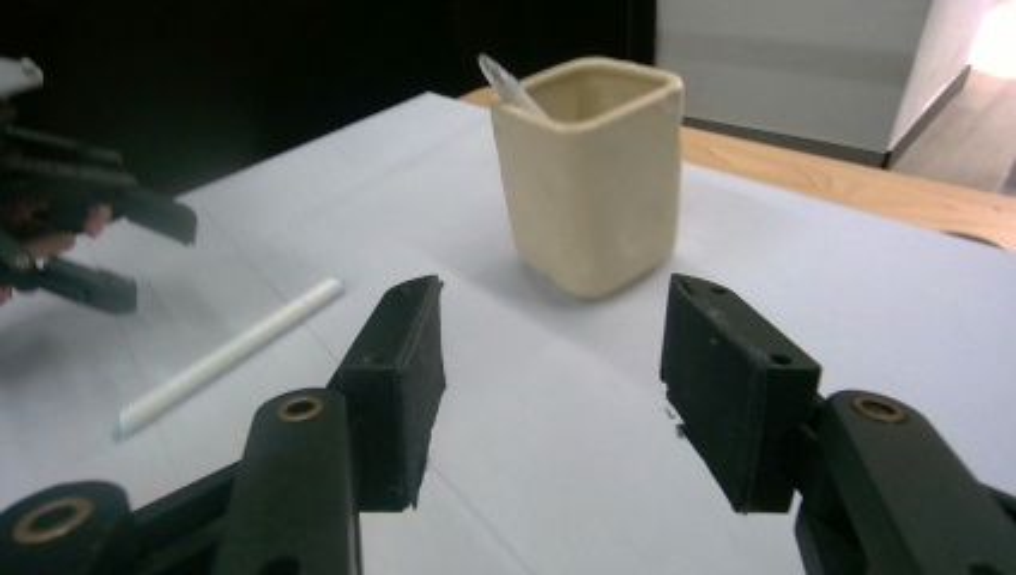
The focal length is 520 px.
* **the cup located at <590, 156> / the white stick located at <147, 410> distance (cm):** 26
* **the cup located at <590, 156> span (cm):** 14
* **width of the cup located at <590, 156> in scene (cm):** 9
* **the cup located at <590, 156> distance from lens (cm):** 24
